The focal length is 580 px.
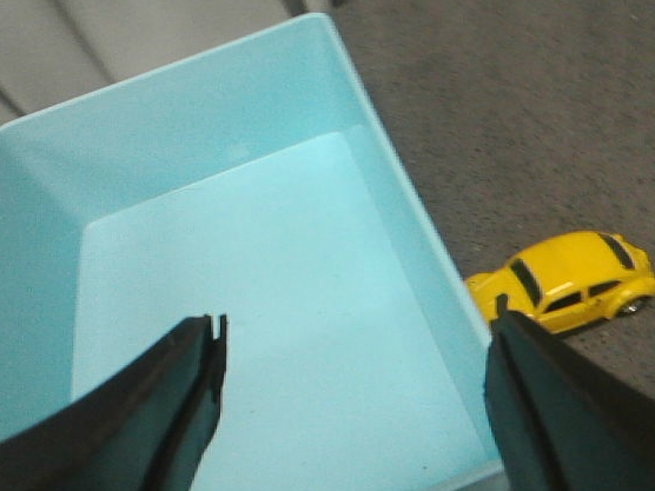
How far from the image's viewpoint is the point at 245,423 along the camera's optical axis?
0.327 metres

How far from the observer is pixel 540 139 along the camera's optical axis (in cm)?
39.7

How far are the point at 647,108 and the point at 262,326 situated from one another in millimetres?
298

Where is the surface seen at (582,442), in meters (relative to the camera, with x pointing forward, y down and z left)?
(0.079, 0.026, -0.034)

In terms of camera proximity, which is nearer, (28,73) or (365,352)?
(365,352)

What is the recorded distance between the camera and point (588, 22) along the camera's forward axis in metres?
0.459

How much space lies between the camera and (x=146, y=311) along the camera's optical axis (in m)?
0.394

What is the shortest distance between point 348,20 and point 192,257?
0.960ft

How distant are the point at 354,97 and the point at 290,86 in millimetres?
95

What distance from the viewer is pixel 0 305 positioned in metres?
0.331

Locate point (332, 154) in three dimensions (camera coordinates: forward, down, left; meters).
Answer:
(0.439, -0.069, -0.004)

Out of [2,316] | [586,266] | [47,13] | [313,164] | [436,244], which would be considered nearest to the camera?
[436,244]

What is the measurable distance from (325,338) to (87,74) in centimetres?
38.1

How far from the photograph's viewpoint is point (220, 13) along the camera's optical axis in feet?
1.828

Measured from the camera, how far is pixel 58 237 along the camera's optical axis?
1.376 ft

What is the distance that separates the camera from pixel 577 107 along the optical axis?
1.329 ft

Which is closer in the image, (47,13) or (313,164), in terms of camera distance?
(313,164)

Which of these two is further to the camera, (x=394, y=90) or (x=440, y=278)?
(x=394, y=90)

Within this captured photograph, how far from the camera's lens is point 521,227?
0.357 m

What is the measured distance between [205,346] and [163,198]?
0.369m

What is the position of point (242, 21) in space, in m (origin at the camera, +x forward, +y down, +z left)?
(0.570, -0.223, 0.085)

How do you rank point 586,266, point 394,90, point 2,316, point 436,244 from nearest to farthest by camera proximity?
1. point 436,244
2. point 586,266
3. point 2,316
4. point 394,90

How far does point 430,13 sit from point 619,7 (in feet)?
0.521
